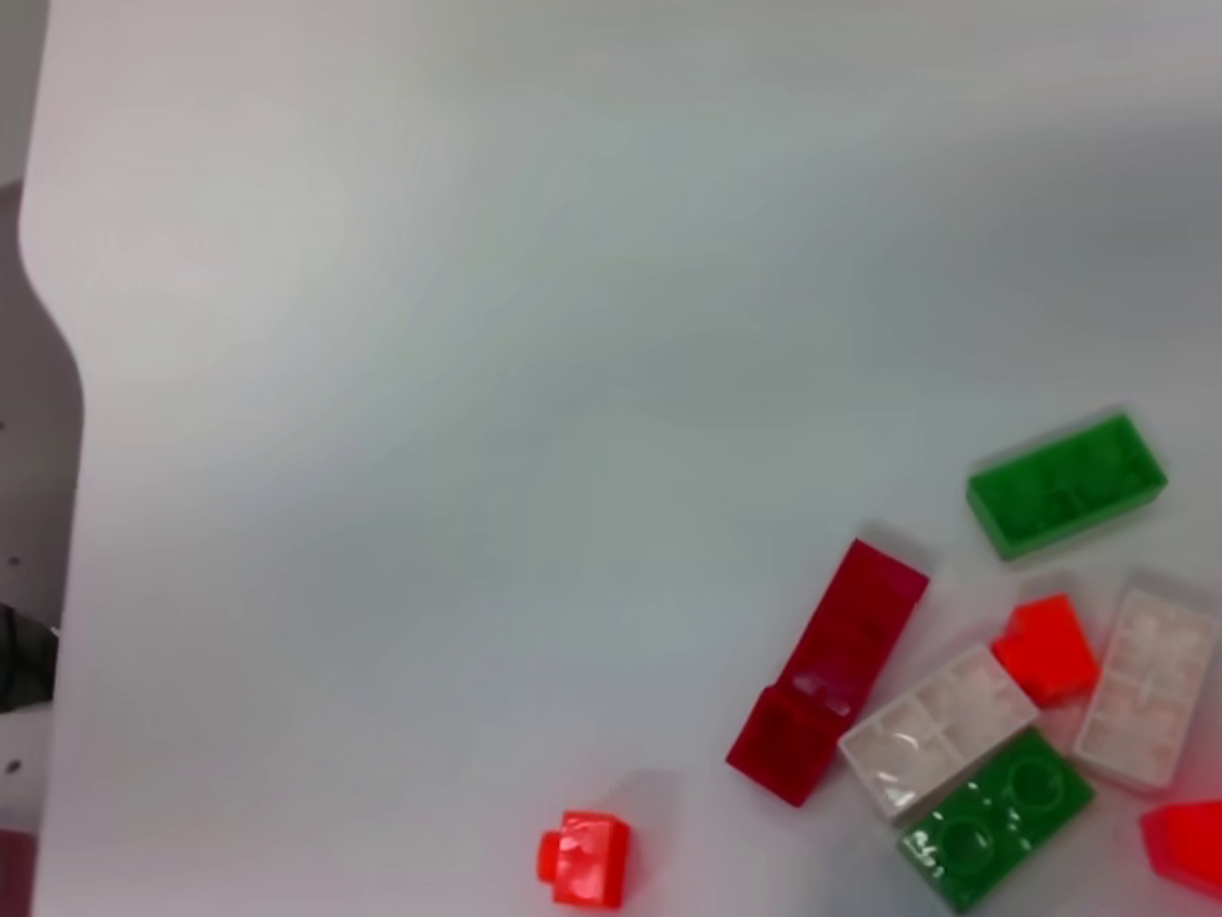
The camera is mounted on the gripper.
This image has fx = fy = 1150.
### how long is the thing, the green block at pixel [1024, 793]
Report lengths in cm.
3.1 cm.

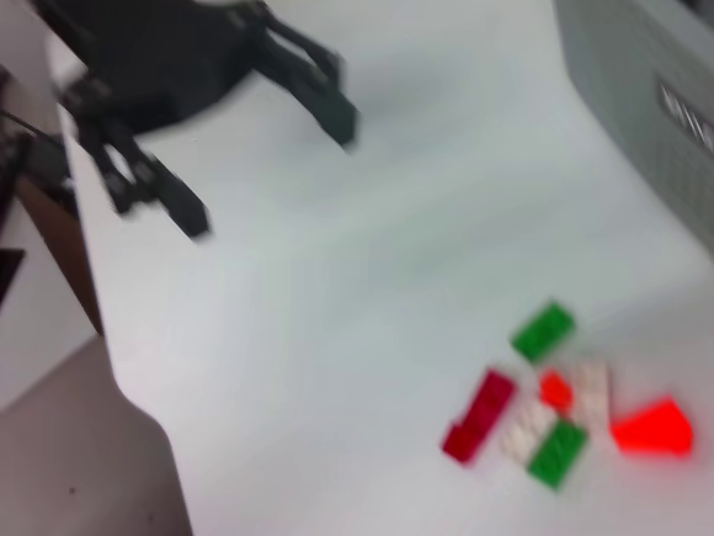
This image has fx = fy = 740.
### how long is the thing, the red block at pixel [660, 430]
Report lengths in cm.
3.2 cm.

